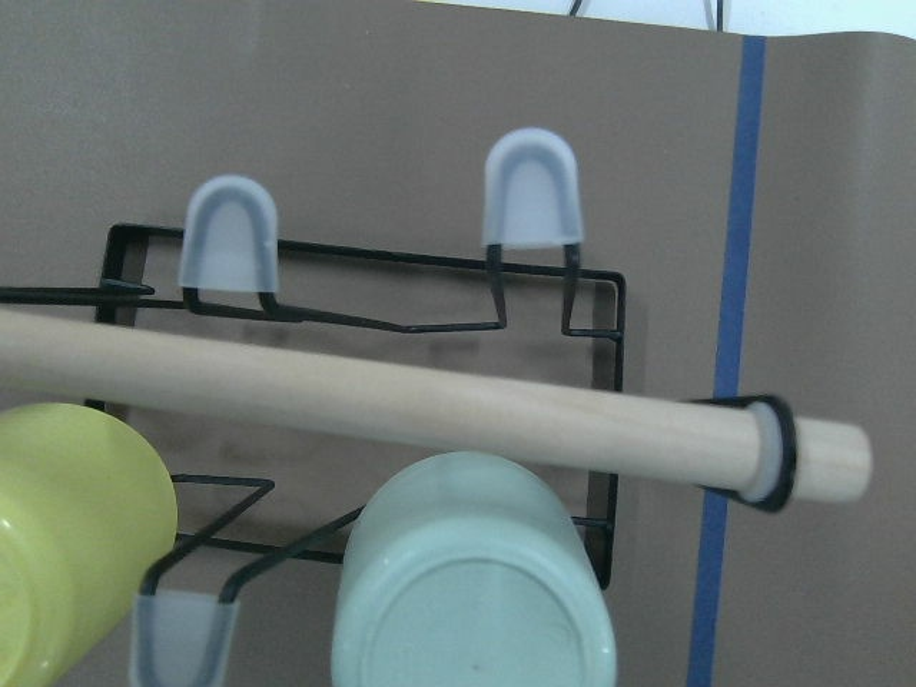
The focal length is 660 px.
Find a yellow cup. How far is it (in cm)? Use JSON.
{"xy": [72, 543], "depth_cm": 14.9}
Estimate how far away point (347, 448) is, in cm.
29.2
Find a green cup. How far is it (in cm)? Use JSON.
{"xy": [473, 587], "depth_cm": 13.1}
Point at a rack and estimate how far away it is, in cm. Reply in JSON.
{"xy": [619, 369], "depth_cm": 28.7}
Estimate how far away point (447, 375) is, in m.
0.118
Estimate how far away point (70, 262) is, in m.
0.307
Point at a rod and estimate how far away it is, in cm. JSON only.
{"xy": [430, 401], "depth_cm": 11.4}
